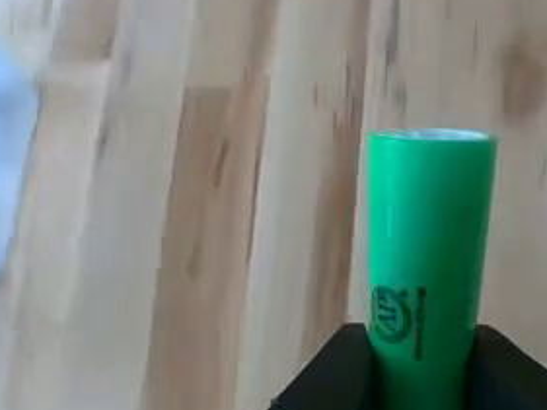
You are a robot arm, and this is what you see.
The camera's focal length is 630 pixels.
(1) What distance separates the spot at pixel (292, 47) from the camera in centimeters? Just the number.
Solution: 28.2
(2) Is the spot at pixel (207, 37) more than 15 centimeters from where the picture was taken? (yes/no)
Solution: Yes.
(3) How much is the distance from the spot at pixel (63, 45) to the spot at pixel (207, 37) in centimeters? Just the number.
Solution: 8.2
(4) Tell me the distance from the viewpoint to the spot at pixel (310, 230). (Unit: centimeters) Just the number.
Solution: 25.5
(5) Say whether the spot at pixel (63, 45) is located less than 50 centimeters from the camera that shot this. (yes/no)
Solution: Yes.
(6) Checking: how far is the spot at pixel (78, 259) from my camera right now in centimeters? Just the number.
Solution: 29.9
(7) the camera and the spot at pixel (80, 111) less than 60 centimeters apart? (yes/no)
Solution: Yes.
